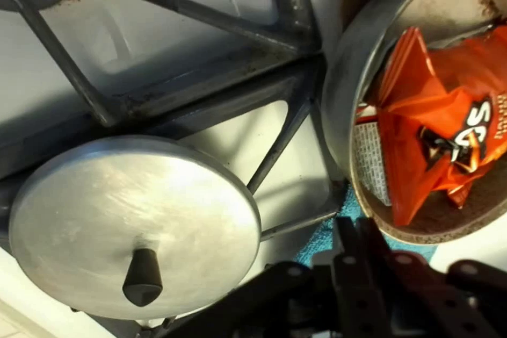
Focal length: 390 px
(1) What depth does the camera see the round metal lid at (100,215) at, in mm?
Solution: about 235 millimetres
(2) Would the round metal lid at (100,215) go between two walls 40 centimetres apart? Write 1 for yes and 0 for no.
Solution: 1
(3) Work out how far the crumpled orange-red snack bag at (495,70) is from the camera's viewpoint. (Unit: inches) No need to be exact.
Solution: about 8 inches
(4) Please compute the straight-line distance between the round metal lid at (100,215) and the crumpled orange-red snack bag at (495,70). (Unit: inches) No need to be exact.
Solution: about 9 inches
